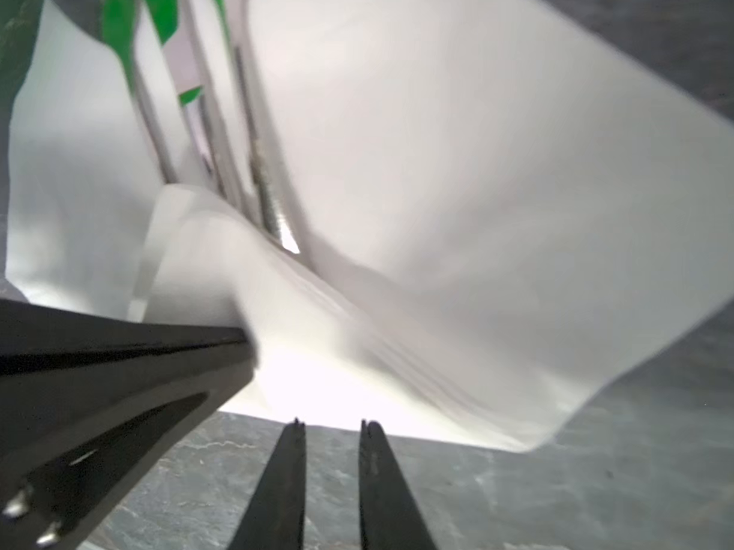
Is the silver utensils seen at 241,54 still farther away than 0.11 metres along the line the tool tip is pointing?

nope

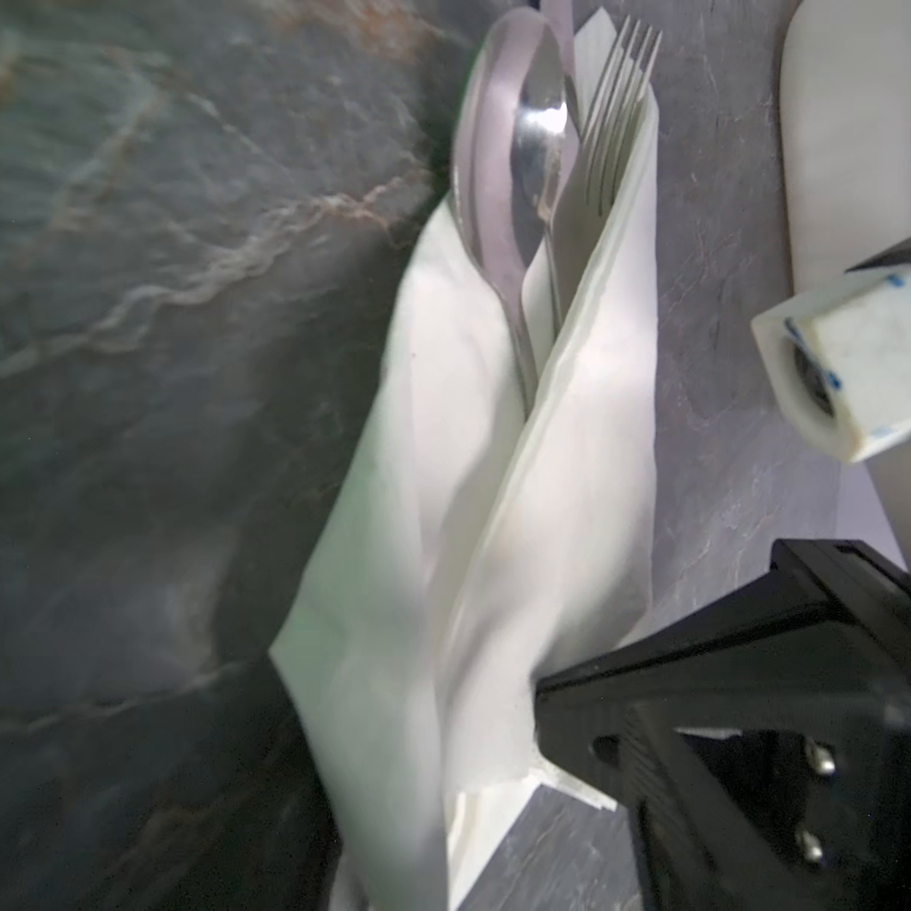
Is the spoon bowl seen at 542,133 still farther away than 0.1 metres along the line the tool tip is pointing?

nope

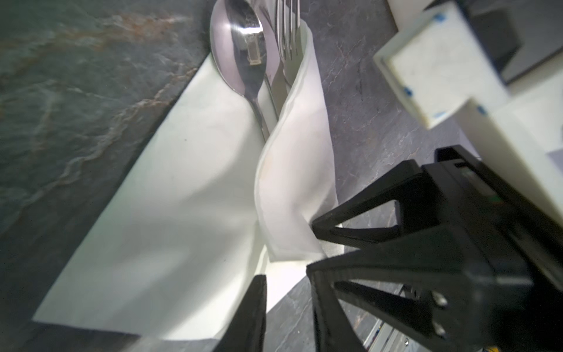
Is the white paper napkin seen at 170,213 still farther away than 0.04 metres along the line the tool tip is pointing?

nope

